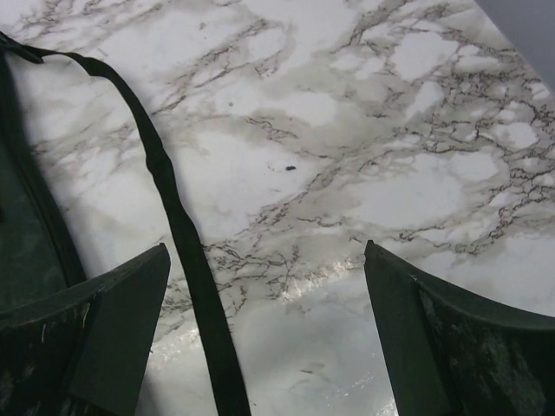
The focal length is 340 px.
Q: Need depth of pixel (494, 149) from the camera. Reply in plain English.
A: Somewhere near 0.243 metres.
Q: Tell me the distance from the viewpoint to pixel (392, 359). Reply in plain English.
A: Roughly 0.115 metres from the viewpoint.
Q: Check which of pixel (526, 205) and pixel (137, 334) is farther from the camera. Reply in plain English.
A: My answer is pixel (526, 205).
Q: From the camera's point of view, is pixel (153, 124) more than 0.1 metres away?
A: yes
Q: Is pixel (105, 130) in excess of 0.2 metres from the lens?
A: yes
Q: what is distance of pixel (22, 178) to the camera
Reply in plain English.
A: Depth: 0.222 metres.
Q: How much distance lies between pixel (494, 149) and pixel (153, 124), point to point? Reply in plain English.
A: It comes to 0.253 metres.
